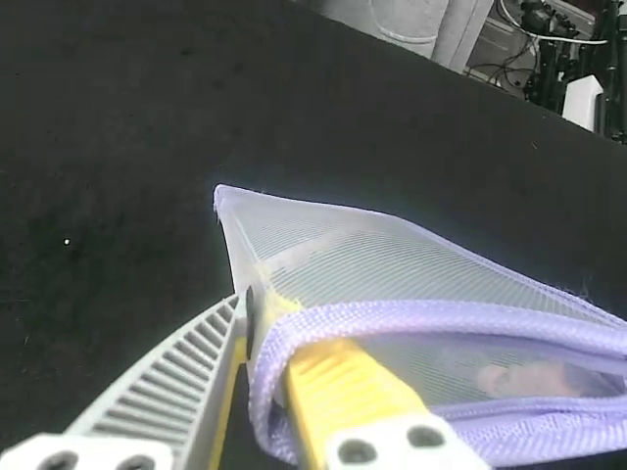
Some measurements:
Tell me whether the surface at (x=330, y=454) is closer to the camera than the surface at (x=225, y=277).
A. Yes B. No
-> A
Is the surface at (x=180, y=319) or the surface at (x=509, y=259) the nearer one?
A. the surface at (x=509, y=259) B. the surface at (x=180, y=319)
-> B
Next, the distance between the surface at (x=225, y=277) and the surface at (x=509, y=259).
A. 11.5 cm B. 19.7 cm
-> B
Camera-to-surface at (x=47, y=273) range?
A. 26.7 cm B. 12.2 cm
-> A
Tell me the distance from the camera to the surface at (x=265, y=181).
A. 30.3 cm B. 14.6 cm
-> A
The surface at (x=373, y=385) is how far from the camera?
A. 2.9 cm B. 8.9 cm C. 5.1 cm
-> B
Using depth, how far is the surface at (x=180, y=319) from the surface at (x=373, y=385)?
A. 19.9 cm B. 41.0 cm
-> A
